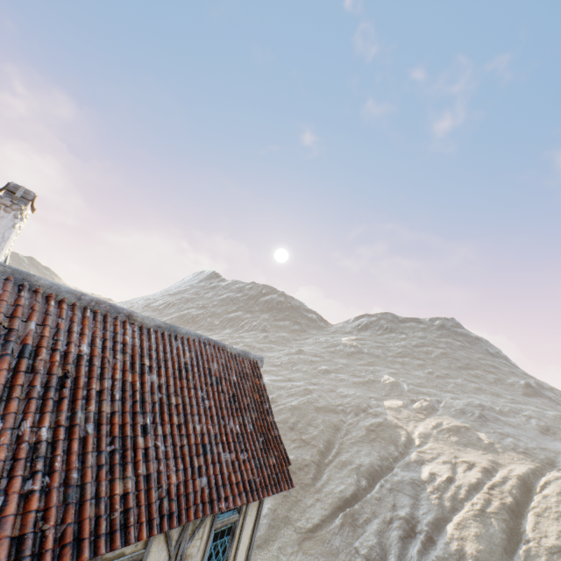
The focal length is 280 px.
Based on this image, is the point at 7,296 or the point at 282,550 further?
the point at 282,550

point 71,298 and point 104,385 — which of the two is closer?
point 104,385

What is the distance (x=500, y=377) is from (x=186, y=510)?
303 ft

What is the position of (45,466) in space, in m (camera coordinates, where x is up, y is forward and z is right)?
(-2.36, 3.55, -2.98)

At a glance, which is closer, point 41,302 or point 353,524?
point 41,302

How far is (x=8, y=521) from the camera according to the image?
298cm

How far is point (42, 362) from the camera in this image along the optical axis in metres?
4.20

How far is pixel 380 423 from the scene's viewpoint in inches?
1513

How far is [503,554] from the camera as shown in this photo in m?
20.8

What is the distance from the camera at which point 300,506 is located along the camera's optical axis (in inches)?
978

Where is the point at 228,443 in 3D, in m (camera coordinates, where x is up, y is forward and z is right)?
(-3.77, 6.47, -1.20)

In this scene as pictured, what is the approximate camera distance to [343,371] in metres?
63.2

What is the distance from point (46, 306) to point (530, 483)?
144 ft

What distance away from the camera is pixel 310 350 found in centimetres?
7744

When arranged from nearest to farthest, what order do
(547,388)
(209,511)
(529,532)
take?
(209,511), (529,532), (547,388)

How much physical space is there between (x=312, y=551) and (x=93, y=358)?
2514cm

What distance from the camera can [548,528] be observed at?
22.6m

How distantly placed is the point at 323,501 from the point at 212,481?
85.0 feet

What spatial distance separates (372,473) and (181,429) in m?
31.2

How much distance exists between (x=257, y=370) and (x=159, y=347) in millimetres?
4048

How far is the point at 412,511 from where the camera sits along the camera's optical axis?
79.8 feet

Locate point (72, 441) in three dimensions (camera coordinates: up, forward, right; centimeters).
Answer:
(-226, 394, -293)

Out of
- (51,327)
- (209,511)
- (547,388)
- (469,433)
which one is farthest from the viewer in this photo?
(547,388)
